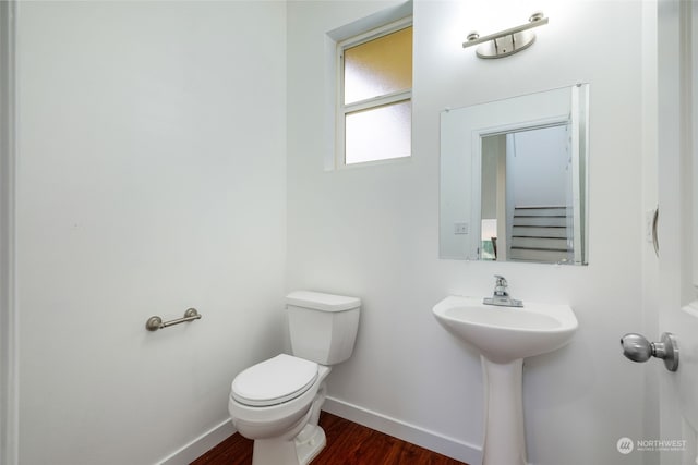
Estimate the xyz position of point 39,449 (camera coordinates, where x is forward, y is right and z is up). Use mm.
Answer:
(986, -1046, -734)

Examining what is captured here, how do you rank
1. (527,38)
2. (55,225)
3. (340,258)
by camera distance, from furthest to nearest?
(340,258), (527,38), (55,225)

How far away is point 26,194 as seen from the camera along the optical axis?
0.95m

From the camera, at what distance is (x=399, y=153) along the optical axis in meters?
1.76

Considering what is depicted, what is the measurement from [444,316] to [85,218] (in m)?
1.42

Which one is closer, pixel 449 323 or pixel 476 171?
pixel 449 323

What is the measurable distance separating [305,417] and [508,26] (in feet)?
6.59

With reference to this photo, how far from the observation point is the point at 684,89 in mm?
476

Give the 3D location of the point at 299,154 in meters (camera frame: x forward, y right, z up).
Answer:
(1.95, -0.33, 0.53)

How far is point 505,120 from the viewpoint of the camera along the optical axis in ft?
4.48

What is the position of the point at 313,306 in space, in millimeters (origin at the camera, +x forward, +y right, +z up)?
(1605, -195, -408)

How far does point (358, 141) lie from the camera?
1.93 metres

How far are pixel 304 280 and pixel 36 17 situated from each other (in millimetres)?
1587

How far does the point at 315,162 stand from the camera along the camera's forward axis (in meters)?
1.88

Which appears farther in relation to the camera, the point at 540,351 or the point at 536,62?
the point at 536,62

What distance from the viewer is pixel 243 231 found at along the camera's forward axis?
1.71 metres

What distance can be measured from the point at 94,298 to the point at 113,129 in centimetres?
67

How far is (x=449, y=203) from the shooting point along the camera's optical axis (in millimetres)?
1483

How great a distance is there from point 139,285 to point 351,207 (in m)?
1.11

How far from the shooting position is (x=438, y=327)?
4.86 feet

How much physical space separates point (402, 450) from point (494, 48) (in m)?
2.03

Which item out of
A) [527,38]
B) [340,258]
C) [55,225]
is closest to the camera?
[55,225]
